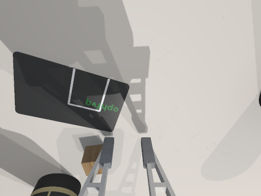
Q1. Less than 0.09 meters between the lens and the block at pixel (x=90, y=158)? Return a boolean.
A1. False

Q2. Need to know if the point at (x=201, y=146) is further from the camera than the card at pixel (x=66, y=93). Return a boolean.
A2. True

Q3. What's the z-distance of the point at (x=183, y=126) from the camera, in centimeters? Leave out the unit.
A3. 14.1

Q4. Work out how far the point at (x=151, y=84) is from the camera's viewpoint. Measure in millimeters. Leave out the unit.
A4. 114

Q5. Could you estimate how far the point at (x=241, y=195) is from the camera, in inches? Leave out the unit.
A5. 8.9

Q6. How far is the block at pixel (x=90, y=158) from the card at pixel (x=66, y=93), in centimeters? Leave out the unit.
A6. 6.5

